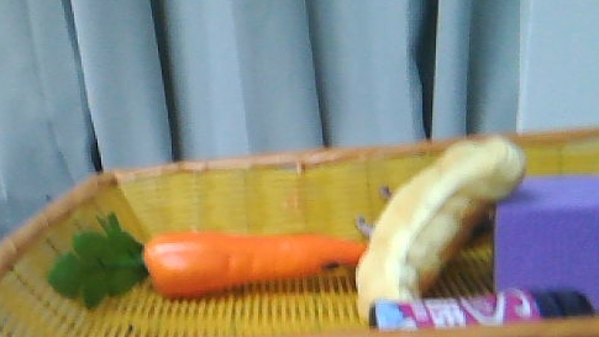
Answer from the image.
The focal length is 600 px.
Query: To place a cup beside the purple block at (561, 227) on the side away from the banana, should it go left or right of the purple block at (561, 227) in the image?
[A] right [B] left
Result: [A] right
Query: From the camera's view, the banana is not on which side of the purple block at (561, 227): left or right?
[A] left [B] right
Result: [B] right
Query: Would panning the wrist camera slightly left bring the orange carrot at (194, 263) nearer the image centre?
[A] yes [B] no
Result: [A] yes
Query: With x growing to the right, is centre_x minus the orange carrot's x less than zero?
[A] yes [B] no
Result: [B] no
